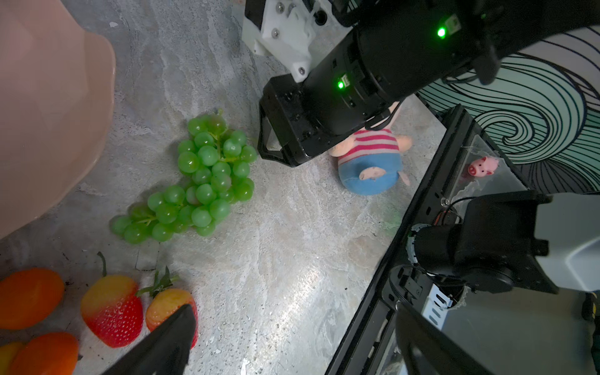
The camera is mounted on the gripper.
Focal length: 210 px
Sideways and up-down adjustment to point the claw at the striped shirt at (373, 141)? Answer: Right 10.0 cm; up 2.4 cm
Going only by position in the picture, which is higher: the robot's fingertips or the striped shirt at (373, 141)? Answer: The striped shirt at (373, 141)
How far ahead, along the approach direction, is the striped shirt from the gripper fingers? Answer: Approximately 19.5 cm
